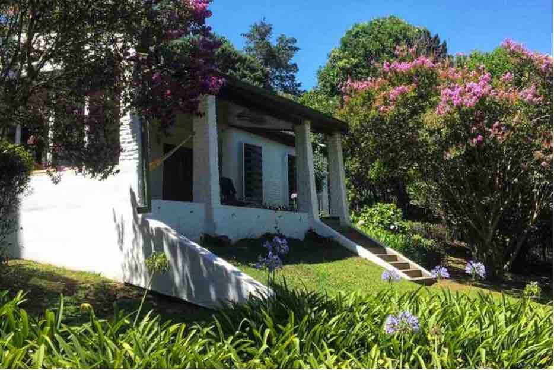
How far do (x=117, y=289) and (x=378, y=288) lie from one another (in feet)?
14.8

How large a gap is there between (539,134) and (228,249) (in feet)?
24.9

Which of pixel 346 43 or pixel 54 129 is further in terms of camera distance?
pixel 346 43

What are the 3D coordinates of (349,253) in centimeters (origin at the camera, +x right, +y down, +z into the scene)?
(176, 168, 1234)

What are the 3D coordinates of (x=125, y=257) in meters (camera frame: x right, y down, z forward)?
(-2.64, 1.26, 8.80)

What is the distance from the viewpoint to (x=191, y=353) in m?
3.79

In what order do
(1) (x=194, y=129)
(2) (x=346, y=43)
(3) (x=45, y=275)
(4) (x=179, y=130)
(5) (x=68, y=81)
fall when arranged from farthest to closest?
(2) (x=346, y=43) > (4) (x=179, y=130) > (1) (x=194, y=129) > (3) (x=45, y=275) > (5) (x=68, y=81)

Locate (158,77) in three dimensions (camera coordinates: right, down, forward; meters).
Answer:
(-1.67, -1.52, 7.13)

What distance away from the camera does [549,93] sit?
478 inches

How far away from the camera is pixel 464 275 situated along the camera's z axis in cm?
1384

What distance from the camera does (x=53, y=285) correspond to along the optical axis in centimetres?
778

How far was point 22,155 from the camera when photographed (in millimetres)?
7059

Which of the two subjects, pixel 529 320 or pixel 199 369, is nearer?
pixel 199 369

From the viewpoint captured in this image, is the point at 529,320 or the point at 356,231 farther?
the point at 356,231

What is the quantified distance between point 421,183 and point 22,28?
10.7 m

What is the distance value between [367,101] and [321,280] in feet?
26.7

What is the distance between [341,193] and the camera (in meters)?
14.9

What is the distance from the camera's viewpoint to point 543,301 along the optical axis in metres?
10.2

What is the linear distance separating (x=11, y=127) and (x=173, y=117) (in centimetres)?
251

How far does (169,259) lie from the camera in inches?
324

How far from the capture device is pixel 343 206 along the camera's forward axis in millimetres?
14922

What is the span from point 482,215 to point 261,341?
10468 millimetres

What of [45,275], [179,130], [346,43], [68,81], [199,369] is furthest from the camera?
[346,43]
